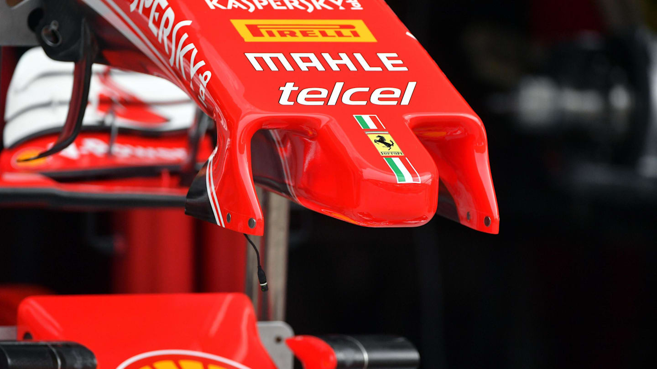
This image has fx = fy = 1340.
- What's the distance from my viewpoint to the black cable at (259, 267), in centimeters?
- Measured from the camera, the black cable at (259, 267) is 185.1 centimeters away.
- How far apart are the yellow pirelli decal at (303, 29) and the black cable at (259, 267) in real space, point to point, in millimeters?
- The distance from the yellow pirelli decal at (303, 29) to the black cable at (259, 267) is 337 millimeters.
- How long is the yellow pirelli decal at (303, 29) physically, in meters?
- The actual length of the yellow pirelli decal at (303, 29) is close to 0.189 meters.
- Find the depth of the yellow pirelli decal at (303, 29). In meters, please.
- The distance between the lens and the yellow pirelli decal at (303, 29) is 1.864 meters.
